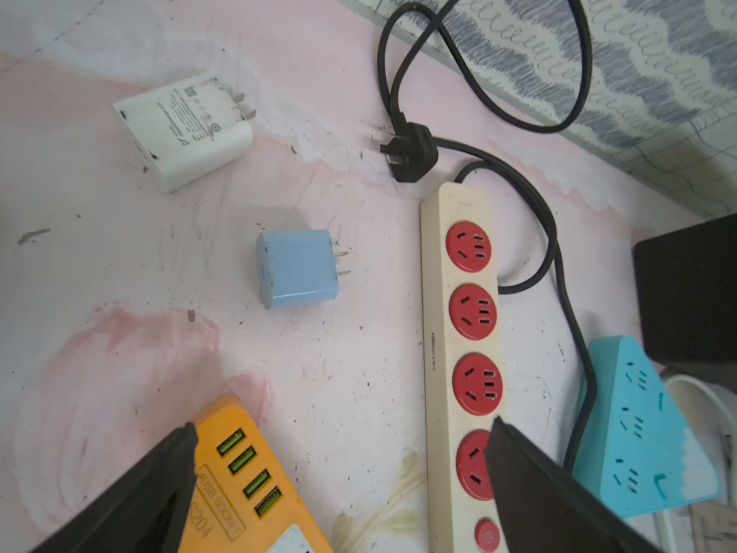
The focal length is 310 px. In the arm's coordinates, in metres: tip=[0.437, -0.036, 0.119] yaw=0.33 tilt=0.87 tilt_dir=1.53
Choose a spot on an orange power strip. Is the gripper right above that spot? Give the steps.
Orange power strip: pixel (236, 473)
Where the gripper would land: (278, 416)
Error right in the image: about -0.024 m
Error up in the image: about -0.018 m
Image right, in the arm's axes = (cos(yaw), sin(yaw)) = (cos(0.33), sin(0.33)) = (0.946, 0.324)
Image up, in the arm's axes = (-sin(yaw), cos(yaw)) = (-0.324, 0.946)
Move = error right * image right + error up * image up = -0.024 * (0.946, 0.324) + (-0.018) * (-0.324, 0.946) = (-0.017, -0.025) m
New position = tip + move = (0.437, -0.036) + (-0.017, -0.025) = (0.420, -0.061) m
Distance to move = sqrt((-0.017)^2 + (-0.025)^2) = 0.030 m
Lined up (within 0.02 m)? 0.030 >= 0.02, so no
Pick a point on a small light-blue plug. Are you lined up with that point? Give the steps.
Small light-blue plug: pixel (296, 268)
Where the gripper would land: (278, 416)
Error right in the image: about -0.001 m
Error up in the image: about 0.074 m
Image right, in the arm's axes = (cos(yaw), sin(yaw)) = (cos(0.33), sin(0.33)) = (0.946, 0.324)
Image up, in the arm's axes = (-sin(yaw), cos(yaw)) = (-0.324, 0.946)
Move = error right * image right + error up * image up = -0.001 * (0.946, 0.324) + 0.074 * (-0.324, 0.946) = (-0.025, 0.070) m
New position = tip + move = (0.437, -0.036) + (-0.025, 0.070) = (0.412, 0.034) m
Distance to move = sqrt((-0.025)^2 + 0.070^2) = 0.074 m
Lined up (within 0.02 m)? 0.074 >= 0.02, so no
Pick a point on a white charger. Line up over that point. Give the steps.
White charger: pixel (187, 128)
Where the gripper would land: (278, 416)
Error right in the image: about -0.067 m
Error up in the image: about 0.139 m
Image right, in the arm's axes = (cos(yaw), sin(yaw)) = (cos(0.33), sin(0.33)) = (0.946, 0.324)
Image up, in the arm's axes = (-sin(yaw), cos(yaw)) = (-0.324, 0.946)
Move = error right * image right + error up * image up = -0.067 * (0.946, 0.324) + 0.139 * (-0.324, 0.946) = (-0.108, 0.110) m
New position = tip + move = (0.437, -0.036) + (-0.108, 0.110) = (0.329, 0.074) m
Distance to move = sqrt((-0.108)^2 + 0.110^2) = 0.154 m
Lined up to begin with (within 0.02 m)? 0.154 >= 0.02, so no
